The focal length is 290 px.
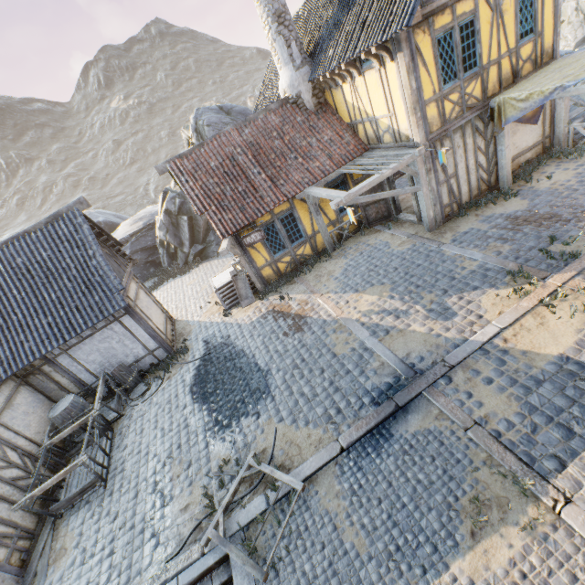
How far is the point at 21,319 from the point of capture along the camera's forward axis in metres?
9.16

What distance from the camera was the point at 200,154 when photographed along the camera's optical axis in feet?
36.5

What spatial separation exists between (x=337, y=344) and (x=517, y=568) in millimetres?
5161

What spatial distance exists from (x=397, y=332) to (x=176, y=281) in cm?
1468

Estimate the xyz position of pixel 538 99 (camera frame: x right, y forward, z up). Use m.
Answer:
(6.78, 8.05, 5.32)

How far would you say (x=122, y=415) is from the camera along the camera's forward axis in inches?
385

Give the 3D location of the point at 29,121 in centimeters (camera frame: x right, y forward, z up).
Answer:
(-6867, 7644, 4479)

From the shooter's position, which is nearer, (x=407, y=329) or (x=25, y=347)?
(x=407, y=329)

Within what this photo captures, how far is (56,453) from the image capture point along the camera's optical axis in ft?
30.1

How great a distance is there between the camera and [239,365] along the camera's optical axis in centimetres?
934

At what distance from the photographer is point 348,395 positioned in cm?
679

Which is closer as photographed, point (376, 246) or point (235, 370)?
point (235, 370)

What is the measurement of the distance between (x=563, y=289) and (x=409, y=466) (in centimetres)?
525

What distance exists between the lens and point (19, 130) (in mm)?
74250

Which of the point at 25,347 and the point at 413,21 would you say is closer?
the point at 413,21

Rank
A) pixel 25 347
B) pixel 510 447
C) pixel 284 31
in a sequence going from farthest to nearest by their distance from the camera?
pixel 284 31
pixel 25 347
pixel 510 447

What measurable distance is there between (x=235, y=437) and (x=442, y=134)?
1060 cm

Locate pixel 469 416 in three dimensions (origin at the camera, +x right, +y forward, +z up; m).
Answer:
(3.25, 5.37, -2.27)

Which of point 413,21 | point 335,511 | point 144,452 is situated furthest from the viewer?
point 144,452

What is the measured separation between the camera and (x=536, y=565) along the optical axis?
3750mm

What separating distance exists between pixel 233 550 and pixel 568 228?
1087 cm

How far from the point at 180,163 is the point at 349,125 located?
6.68m

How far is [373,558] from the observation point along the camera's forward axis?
14.6 ft
